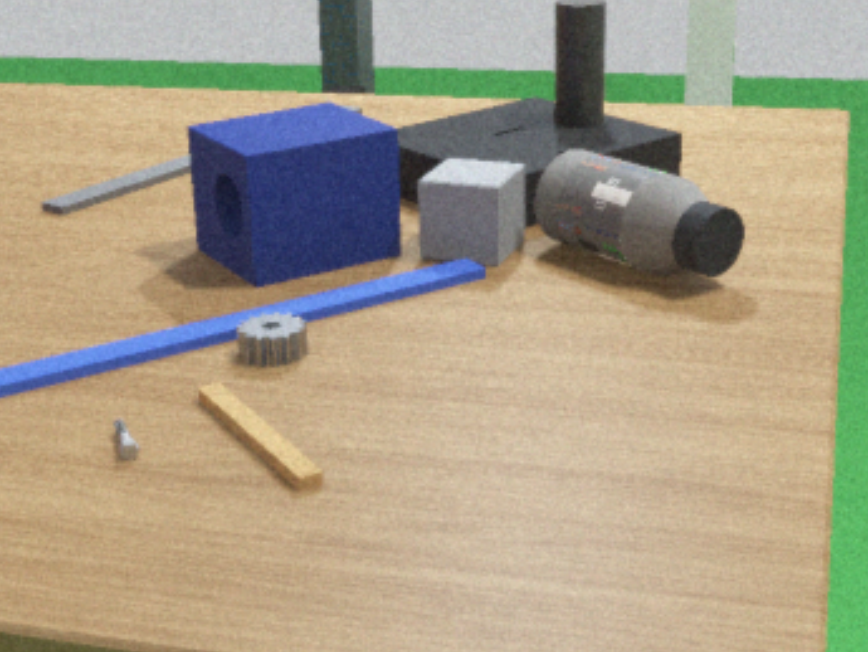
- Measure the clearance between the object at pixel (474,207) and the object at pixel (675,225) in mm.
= 8
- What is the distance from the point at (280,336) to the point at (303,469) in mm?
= 101
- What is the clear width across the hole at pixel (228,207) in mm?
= 30
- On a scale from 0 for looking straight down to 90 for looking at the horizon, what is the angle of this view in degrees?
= 68
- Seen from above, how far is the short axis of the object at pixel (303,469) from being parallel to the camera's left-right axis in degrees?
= 30
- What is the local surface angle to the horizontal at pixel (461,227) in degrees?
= 90
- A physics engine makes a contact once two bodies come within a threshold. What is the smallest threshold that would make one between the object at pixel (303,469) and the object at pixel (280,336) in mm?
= 28
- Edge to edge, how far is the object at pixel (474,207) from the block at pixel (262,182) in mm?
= 10
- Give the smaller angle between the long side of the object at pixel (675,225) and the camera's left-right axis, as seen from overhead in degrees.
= 52
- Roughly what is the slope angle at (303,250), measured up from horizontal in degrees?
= 90
